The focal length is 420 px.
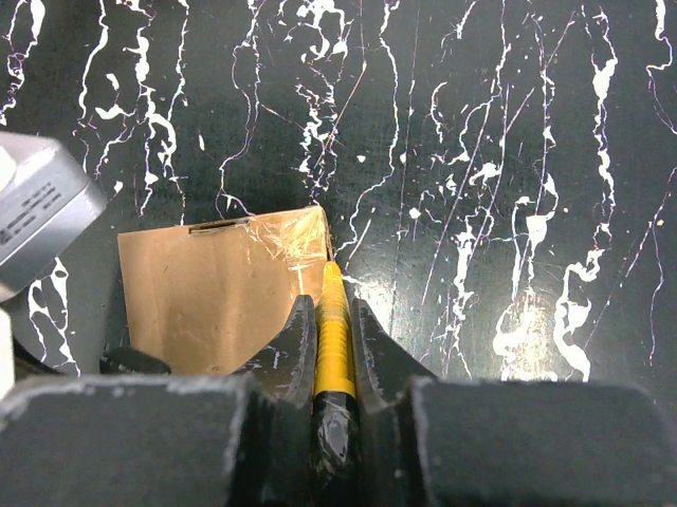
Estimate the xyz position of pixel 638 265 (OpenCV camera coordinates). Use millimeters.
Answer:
(194, 5, 268)

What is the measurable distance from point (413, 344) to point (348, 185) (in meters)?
0.11

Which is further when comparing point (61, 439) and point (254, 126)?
point (254, 126)

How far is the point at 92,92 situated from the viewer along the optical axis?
0.26m

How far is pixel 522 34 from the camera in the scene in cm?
27.0

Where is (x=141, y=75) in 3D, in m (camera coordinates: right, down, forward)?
(-0.129, -0.117, 0.263)

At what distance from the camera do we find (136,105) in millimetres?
263

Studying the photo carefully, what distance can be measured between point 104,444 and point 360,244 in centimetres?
23.6

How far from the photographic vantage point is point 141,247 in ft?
0.64

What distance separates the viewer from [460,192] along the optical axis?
0.27 m

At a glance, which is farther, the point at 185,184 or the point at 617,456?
the point at 185,184

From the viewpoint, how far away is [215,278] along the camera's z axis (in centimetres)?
19.7

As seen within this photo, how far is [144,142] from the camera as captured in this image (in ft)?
0.86

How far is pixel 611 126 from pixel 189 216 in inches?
11.07

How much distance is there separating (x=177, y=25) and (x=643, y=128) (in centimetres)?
31.3

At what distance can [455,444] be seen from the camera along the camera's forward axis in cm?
3.1

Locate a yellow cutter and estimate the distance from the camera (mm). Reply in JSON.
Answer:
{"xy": [332, 338], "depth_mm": 114}
